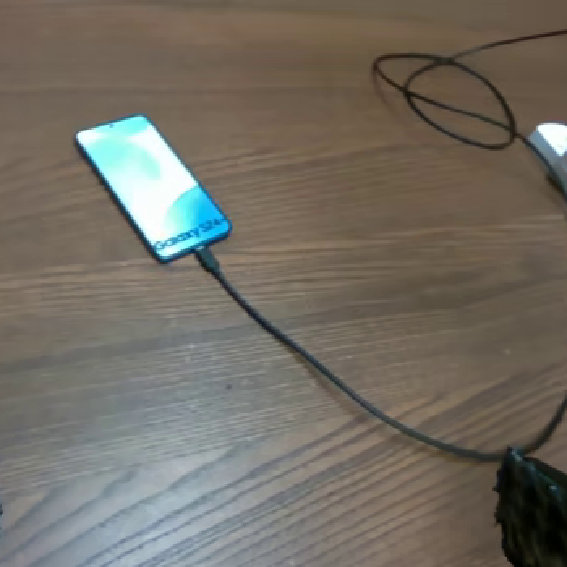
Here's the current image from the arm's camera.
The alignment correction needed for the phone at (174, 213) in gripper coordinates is 6.5 centimeters to the left and 6.6 centimeters down.
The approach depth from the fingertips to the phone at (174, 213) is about 36.6 centimeters.
